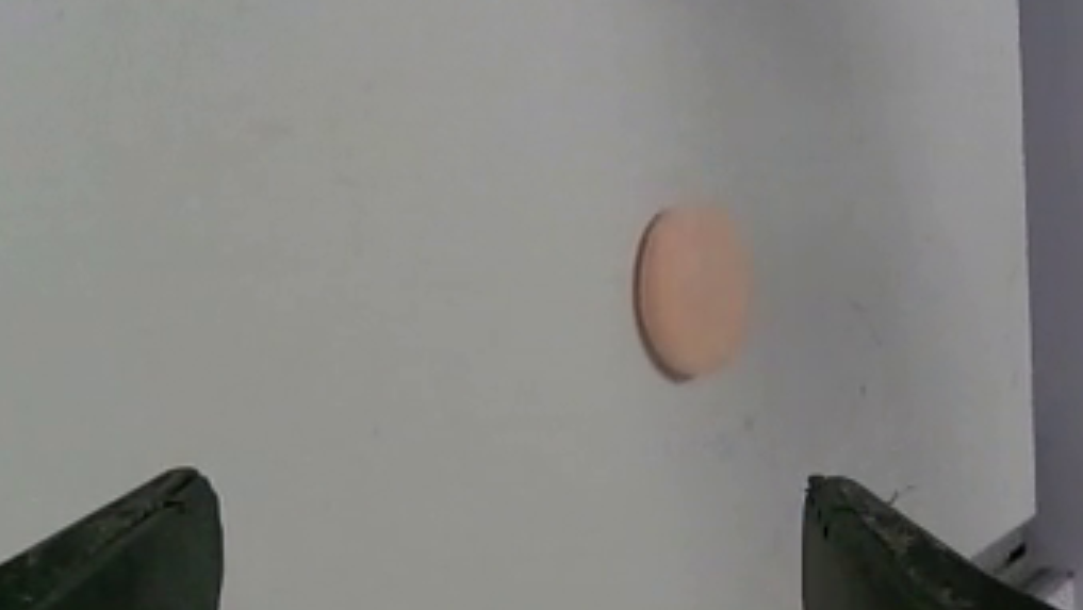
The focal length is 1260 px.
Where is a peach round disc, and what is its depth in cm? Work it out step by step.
Position in the image: (691, 292)
Endpoints: (693, 209), (693, 378)
Span in the image = 378 - 209 = 169 px
True span ~ 5.7 cm
Depth = focal length * true span / span in the image = 1260 * 5.7 / 169 = 42.5 cm
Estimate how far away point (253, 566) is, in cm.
28.8
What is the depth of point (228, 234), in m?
0.28
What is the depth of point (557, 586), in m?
0.38
